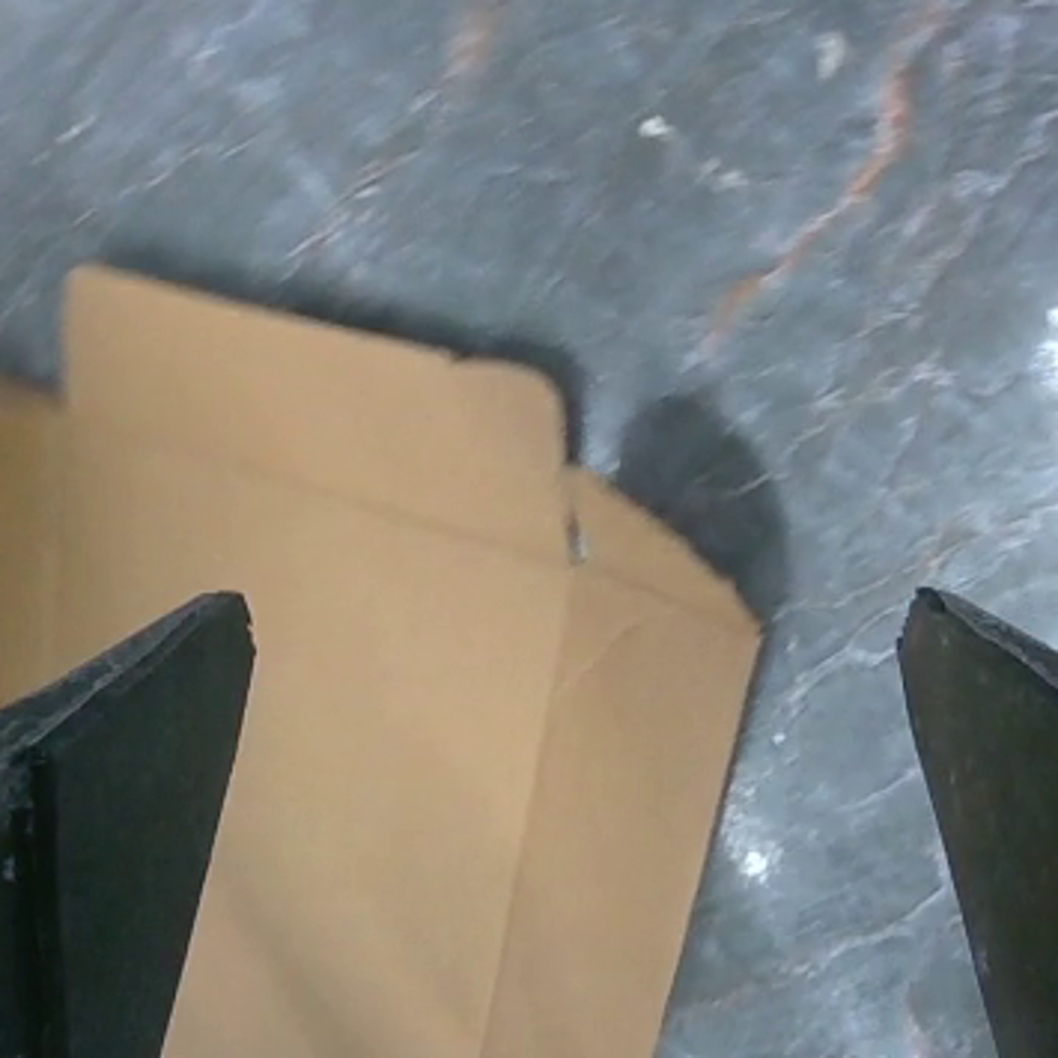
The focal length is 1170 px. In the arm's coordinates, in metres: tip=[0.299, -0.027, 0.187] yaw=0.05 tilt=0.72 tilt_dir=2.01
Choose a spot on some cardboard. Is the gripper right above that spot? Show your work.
Cardboard: at (496, 701)
Spot straight below the gripper: (777, 399)
Error right in the image ≈ -0.084 m
Error up in the image ≈ -0.098 m
Image right, in the arm's axes = (cos(yaw), sin(yaw)) = (cos(0.05), sin(0.05)) = (0.999, 0.050)
Image up, in the arm's axes = (-sin(yaw), cos(yaw)) = (-0.050, 0.999)
Move = error right · image right + error up · image up = -0.084 · (0.999, 0.050) + (-0.098) · (-0.050, 0.999) = (-0.079, -0.102) m
Target = tip + move = (0.299, -0.027) + (-0.079, -0.102) = (0.220, -0.129) m
Length of the move = √((-0.079)² + (-0.102)²) = 0.129 m
Lined up (within 0.02 m)? 0.129 ≥ 0.02, so no
